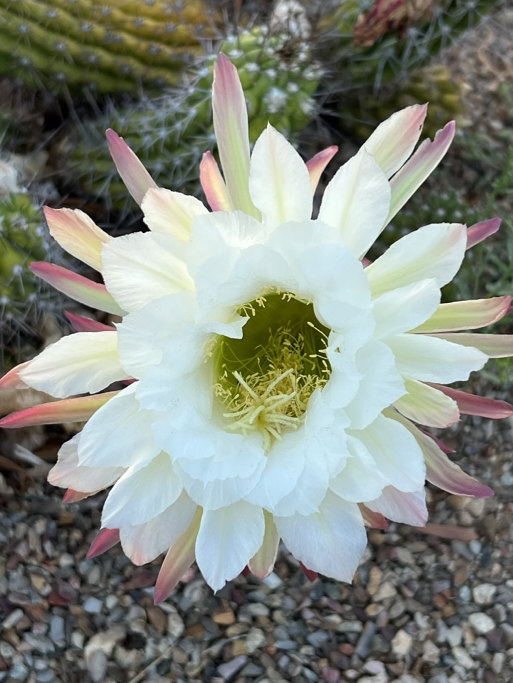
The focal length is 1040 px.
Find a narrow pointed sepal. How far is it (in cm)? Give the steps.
Pixel: (232, 133)
Edges: (221, 53), (246, 212)
Size in the image = √((246 − 221)² + (212 − 53)²) = 161 px
Actual size ≈ 4.9 cm
Distance = focal length × actual size / size in the image = 1040 × 4.9 / 161 = 31.7 cm
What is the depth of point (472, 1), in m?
0.441
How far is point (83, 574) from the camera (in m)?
0.432
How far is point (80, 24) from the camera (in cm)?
43.5
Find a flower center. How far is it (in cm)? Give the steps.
Pixel: (271, 367)
Edges: (247, 433), (294, 294)
Size in the image = √((294 − 247)² + (433 − 294)²) = 147 px
Actual size ≈ 4.8 cm
Distance = focal length × actual size / size in the image = 1040 × 4.8 / 147 = 34.0 cm
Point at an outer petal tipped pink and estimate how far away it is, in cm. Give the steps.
Pixel: (129, 167)
Edges: (108, 130), (145, 194)
Size in the image = √((145 − 108)² + (194 − 130)²) = 74 px
Actual size ≈ 2.3 cm
Distance = focal length × actual size / size in the image = 1040 × 2.3 / 74 = 32.3 cm
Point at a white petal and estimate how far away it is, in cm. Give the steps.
Pixel: (357, 202)
Edges: (353, 254), (362, 149)
Size in the image = √((362 − 353)² + (254 − 149)²) = 105 px
Actual size ≈ 3.0 cm
Distance = focal length × actual size / size in the image = 1040 × 3.0 / 105 = 29.7 cm
